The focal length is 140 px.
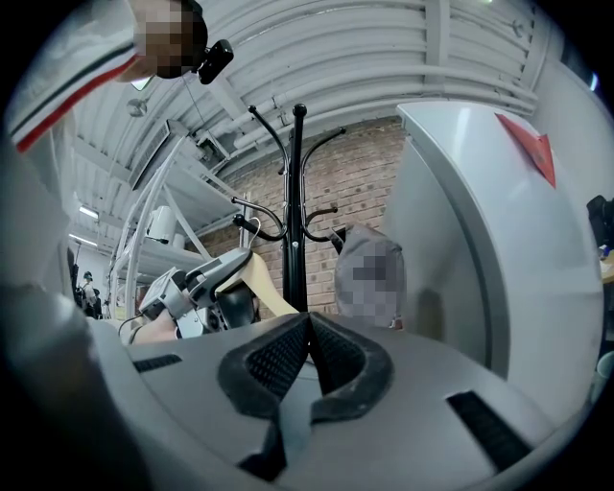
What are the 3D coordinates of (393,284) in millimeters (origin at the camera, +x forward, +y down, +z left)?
(203, 65, -133)

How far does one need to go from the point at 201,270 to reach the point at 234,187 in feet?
4.63

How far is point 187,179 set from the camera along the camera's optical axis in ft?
2.12

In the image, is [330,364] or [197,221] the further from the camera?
[197,221]

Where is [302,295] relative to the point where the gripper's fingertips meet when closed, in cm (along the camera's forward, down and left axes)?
(18.8, 5.8, 0.5)

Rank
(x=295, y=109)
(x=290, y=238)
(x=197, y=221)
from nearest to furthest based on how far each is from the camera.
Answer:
1. (x=295, y=109)
2. (x=290, y=238)
3. (x=197, y=221)

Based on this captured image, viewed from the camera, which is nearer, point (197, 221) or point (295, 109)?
point (295, 109)

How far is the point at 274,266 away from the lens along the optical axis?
89.5 centimetres

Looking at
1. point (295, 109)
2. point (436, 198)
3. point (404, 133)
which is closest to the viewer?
point (295, 109)

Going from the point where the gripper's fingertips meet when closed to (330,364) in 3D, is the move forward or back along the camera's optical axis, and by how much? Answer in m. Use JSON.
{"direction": "back", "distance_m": 0.028}

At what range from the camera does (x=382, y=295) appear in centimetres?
19.9

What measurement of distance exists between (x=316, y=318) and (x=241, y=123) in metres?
1.41

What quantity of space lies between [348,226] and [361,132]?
1188 mm

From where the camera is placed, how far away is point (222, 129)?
0.97m

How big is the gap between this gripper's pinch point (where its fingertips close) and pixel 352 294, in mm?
116

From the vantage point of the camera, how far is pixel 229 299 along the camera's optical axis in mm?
213

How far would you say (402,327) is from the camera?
513 mm

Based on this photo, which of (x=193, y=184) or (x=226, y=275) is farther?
(x=193, y=184)

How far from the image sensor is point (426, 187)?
0.22 m

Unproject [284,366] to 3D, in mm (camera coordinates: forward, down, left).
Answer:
(72, 75, 15)

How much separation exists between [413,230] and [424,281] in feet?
0.43

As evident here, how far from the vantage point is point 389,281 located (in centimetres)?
20.5

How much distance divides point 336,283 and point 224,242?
1177 mm

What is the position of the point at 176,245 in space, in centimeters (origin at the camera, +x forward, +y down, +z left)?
(83.7, 2.1, 96.3)

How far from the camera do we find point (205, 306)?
6.97 inches

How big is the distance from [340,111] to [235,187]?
1.16m

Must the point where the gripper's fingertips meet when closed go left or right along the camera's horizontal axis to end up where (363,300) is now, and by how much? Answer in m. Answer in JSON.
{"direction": "right", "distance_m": 0.086}
